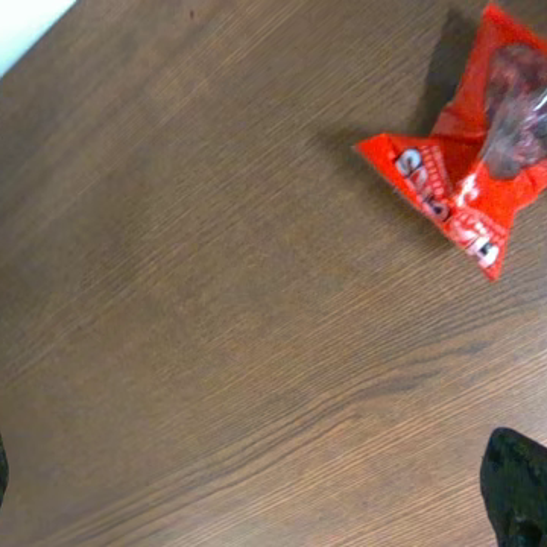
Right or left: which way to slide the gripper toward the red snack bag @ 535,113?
right
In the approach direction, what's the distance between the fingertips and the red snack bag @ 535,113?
22.9 centimeters
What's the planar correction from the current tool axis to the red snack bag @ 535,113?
right by 17.1 centimeters, up by 3.7 centimeters
